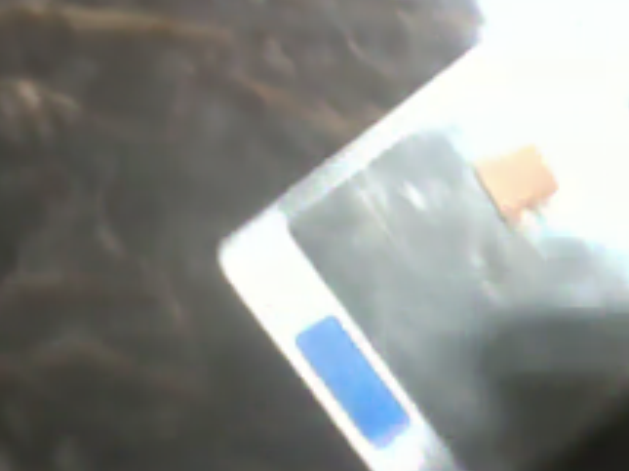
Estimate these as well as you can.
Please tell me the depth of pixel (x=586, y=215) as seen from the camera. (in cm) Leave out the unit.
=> 39.0
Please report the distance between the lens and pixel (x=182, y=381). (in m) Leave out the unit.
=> 0.423
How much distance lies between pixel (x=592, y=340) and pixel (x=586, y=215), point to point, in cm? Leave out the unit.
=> 3.8
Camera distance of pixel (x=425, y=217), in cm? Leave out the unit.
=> 39.6
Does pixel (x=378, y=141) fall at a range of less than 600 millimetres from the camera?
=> Yes
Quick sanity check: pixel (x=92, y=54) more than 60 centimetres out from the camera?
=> No
